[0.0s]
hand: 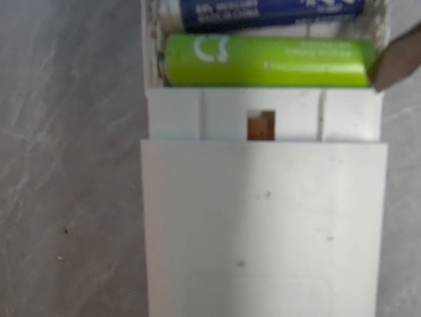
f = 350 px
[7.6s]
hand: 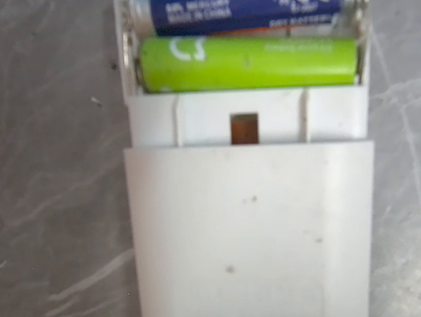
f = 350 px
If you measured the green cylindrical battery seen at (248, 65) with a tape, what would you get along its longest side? Around 0.043 m
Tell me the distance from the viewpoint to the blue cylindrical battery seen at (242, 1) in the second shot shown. Around 0.068 m
